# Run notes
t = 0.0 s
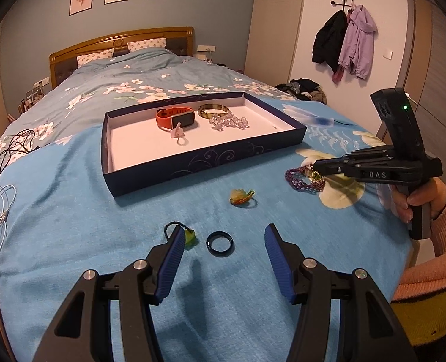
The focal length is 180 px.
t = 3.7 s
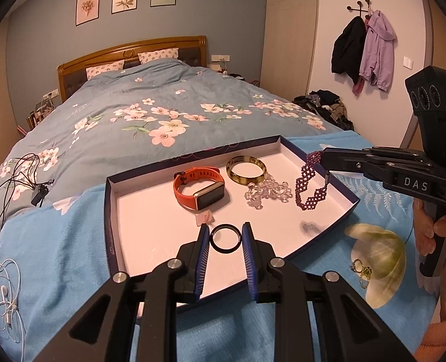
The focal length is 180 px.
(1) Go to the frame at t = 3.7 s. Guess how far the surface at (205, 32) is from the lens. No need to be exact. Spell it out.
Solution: one hundred sixty-six centimetres
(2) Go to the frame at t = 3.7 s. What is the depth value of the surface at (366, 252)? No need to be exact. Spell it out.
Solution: seventeen centimetres
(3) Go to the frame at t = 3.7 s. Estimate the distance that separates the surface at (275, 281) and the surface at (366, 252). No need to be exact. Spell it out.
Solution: twenty centimetres
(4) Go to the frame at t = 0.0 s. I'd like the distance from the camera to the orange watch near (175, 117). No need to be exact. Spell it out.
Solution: twenty-six centimetres
